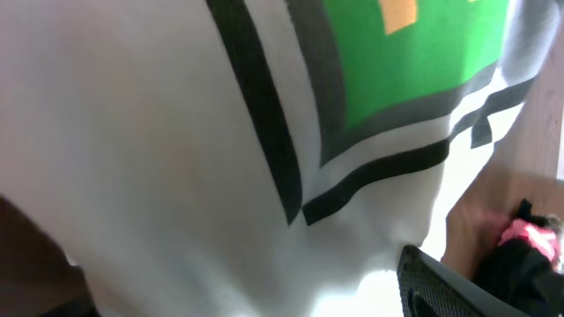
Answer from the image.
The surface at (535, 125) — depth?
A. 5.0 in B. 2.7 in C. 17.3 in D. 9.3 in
C
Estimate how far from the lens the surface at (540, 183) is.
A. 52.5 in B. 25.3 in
B
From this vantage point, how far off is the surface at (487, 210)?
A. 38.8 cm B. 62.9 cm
A
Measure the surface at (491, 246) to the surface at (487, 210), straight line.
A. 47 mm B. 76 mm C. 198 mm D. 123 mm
D
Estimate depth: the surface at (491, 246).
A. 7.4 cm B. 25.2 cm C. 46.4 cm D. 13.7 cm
C
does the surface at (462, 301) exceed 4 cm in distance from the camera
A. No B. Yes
B
